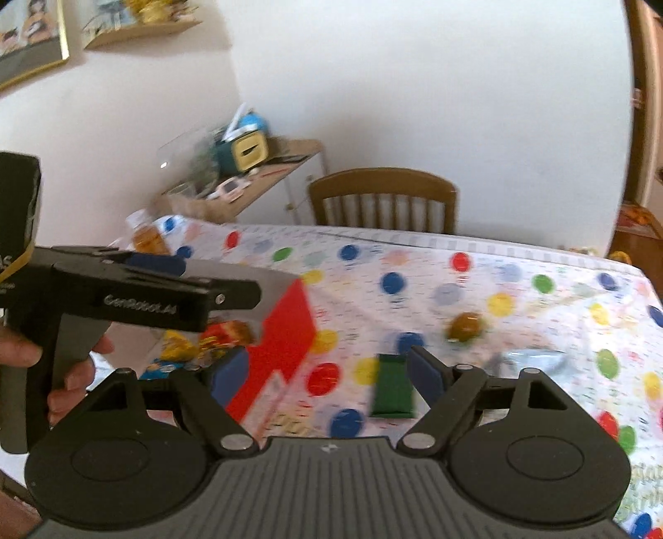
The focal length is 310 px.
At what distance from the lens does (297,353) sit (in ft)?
1.280

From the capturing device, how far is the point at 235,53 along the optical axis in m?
1.054

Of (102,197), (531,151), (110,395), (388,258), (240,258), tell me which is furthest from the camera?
(531,151)

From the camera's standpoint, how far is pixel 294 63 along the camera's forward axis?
1.017 meters

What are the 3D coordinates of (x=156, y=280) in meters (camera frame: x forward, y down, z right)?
(0.133, 0.002, -0.083)

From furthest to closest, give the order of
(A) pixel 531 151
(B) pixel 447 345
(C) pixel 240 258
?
(A) pixel 531 151 > (C) pixel 240 258 > (B) pixel 447 345

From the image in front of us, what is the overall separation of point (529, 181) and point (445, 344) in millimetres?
936

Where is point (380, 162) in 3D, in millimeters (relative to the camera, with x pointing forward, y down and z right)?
(1167, -453, 204)

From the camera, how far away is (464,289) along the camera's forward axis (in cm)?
45.5

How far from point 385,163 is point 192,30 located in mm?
978

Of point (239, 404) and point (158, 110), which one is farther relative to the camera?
point (158, 110)

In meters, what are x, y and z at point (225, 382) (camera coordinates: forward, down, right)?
(0.099, 0.037, -0.036)

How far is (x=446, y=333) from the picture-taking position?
395 mm

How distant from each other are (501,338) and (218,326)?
38.3cm

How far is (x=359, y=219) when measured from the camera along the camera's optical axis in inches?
38.52

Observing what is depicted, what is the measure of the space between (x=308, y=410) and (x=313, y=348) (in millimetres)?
99

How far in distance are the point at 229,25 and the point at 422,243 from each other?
1.258 m

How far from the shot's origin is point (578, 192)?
86.7 cm

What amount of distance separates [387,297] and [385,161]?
2.769 ft

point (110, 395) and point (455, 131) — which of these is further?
point (455, 131)

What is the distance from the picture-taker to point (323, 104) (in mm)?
1094

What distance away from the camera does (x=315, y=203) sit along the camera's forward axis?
37.06 inches
